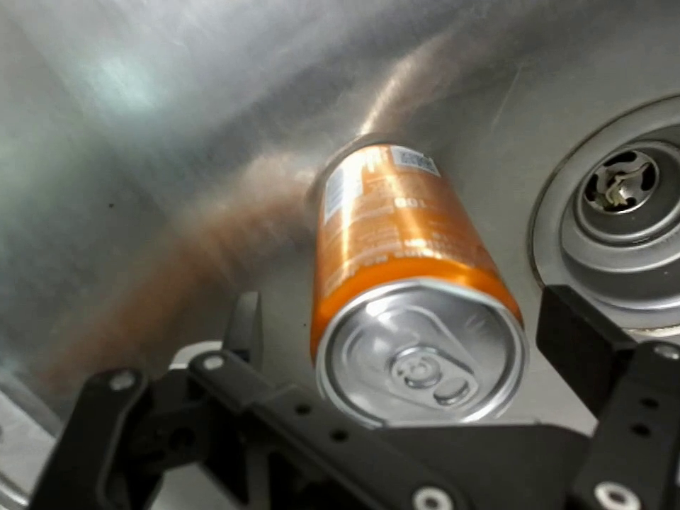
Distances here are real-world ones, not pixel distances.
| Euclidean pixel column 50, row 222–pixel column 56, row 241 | 0.006 meters |
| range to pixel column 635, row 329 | 0.264 meters |
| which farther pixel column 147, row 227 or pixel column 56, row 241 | Pixel column 147, row 227 |
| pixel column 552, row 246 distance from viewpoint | 0.246 meters |
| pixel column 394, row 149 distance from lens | 0.195 meters |
